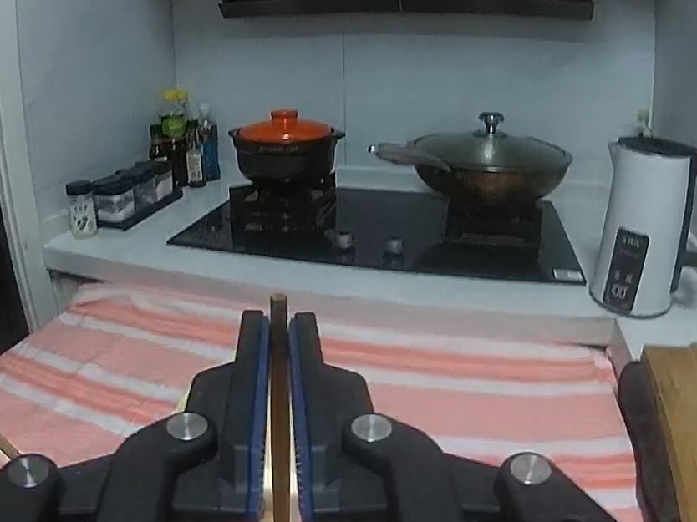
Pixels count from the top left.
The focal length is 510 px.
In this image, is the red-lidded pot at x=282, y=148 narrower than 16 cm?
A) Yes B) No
B
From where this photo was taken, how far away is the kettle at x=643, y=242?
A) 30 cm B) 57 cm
B
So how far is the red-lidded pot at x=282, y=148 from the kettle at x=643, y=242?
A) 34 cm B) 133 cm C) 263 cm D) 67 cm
D
